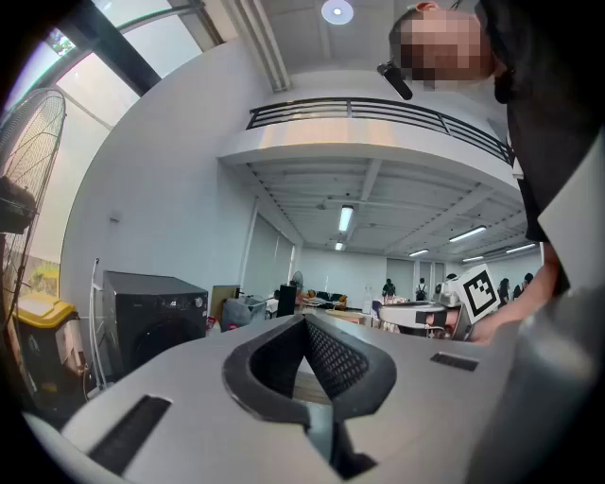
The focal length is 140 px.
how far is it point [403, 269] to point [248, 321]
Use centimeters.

Around 678.0 centimeters

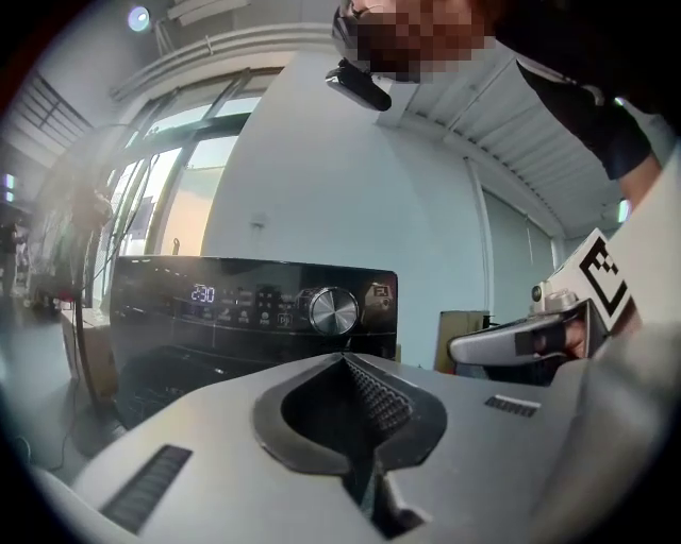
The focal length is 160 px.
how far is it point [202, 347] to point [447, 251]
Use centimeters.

Around 150.5 centimeters

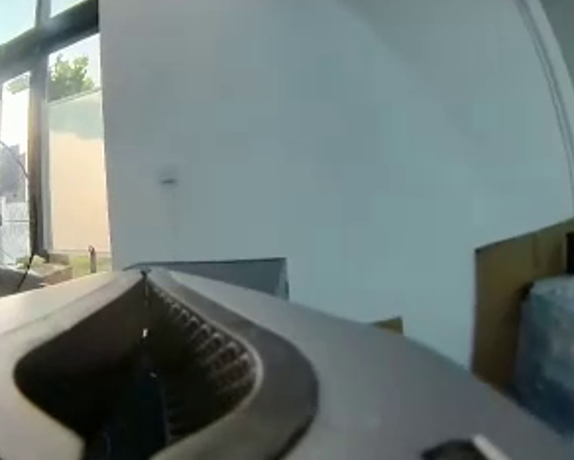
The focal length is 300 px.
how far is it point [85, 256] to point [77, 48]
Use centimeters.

Around 168.6 centimeters

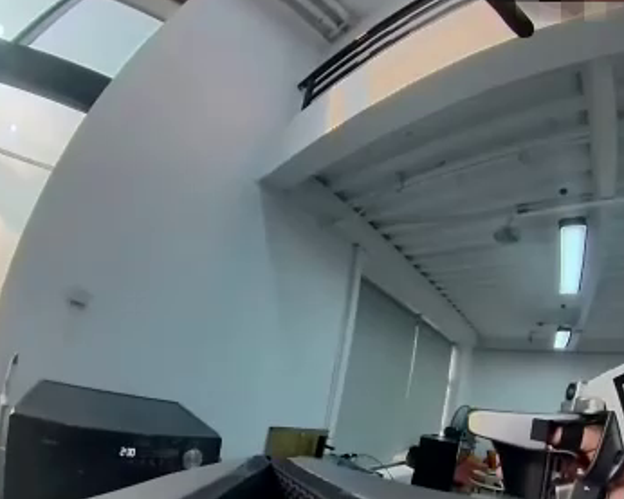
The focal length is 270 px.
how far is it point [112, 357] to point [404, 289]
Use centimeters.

Around 306.1 centimeters

